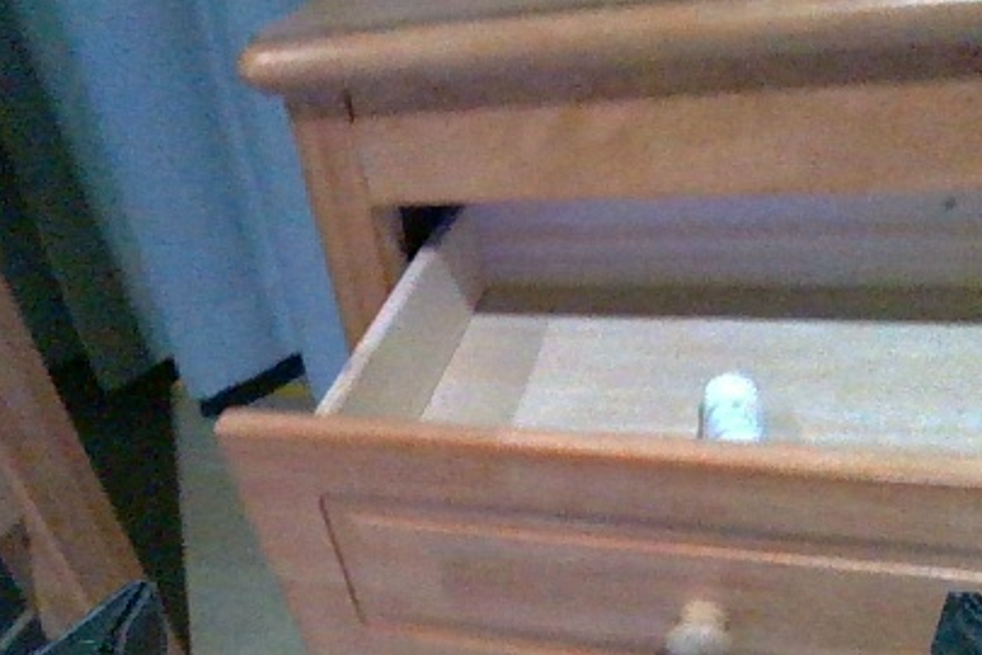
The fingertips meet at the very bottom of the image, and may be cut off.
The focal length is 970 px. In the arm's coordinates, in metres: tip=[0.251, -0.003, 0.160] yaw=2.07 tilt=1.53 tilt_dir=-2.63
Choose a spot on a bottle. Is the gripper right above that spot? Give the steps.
Bottle: pixel (728, 408)
Spot straight below the gripper: below the picture
Offset right in the picture ≈ 0.085 m
Offset up in the picture ≈ 0.286 m
Picture right, in the arm's axes = (cos(yaw), sin(yaw)) = (cos(2.07), sin(2.07)) = (-0.479, 0.878)
Picture up, in the arm's axes = (-sin(yaw), cos(yaw)) = (-0.878, -0.479)
Move = offset right × picture right + offset up × picture up = 0.085 × (-0.479, 0.878) + 0.286 × (-0.878, -0.479) = (-0.292, -0.062) m
New position = tip + move = (0.251, -0.003) + (-0.292, -0.062) = (-0.041, -0.065) m
Length of the move = √((-0.292)² + (-0.062)²) = 0.299 m
Lined up (within 0.02 m)? 0.299 ≥ 0.02, so no
